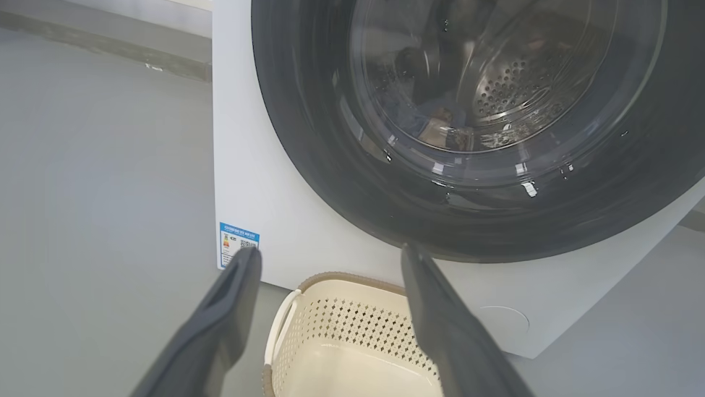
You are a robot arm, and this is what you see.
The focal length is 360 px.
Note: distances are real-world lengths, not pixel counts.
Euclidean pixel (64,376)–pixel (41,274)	194mm
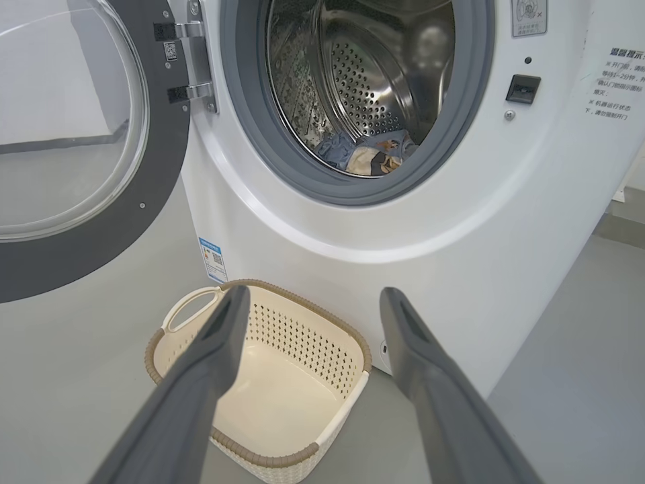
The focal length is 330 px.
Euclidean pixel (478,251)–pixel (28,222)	521mm
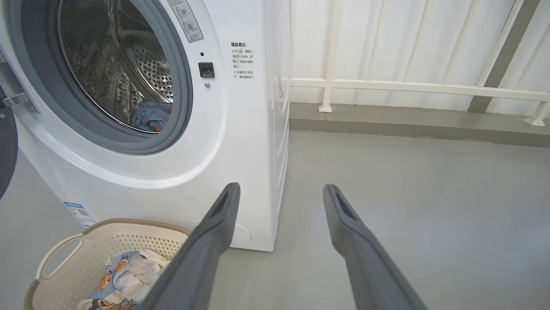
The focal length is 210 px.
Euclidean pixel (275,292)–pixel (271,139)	352mm
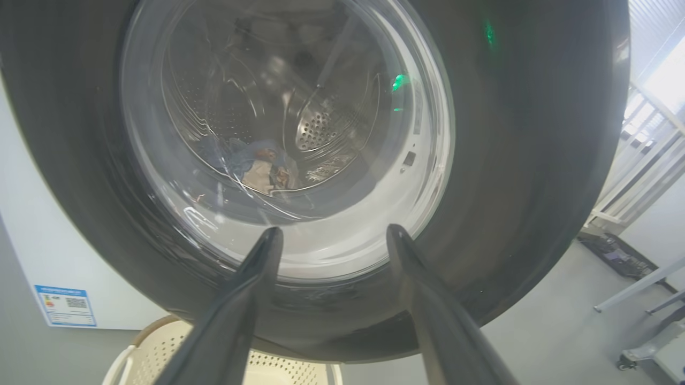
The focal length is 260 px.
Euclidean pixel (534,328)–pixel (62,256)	1216mm
